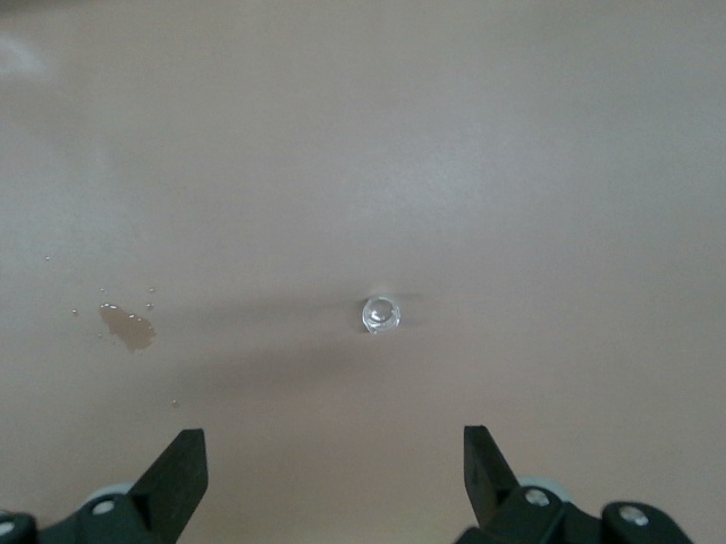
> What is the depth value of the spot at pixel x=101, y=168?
about 63.2 centimetres
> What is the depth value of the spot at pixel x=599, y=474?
about 67.9 centimetres
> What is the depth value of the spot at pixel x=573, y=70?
about 61.4 centimetres
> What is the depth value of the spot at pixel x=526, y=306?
about 65.0 centimetres
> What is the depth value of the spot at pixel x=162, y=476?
about 11.7 centimetres
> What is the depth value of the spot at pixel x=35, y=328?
about 65.9 centimetres
